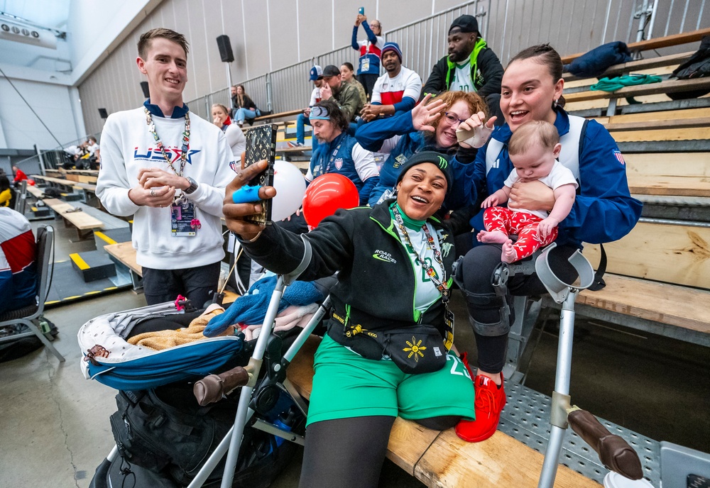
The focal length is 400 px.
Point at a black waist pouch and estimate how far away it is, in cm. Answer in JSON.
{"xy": [397, 346], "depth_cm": 98.3}
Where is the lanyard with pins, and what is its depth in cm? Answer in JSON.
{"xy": [421, 259], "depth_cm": 103.4}
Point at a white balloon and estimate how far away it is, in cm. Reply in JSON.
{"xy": [287, 189], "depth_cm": 149.3}
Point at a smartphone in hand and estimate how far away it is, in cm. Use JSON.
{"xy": [256, 154], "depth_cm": 76.1}
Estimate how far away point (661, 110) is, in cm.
206.9
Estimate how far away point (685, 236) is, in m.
1.316
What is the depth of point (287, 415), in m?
1.190
